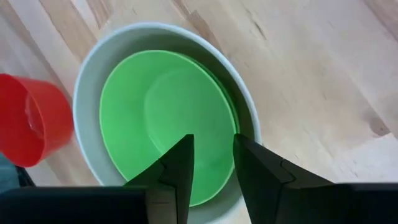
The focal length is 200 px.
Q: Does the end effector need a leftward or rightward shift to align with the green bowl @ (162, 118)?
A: left
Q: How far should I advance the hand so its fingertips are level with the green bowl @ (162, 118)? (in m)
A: 0.082 meters
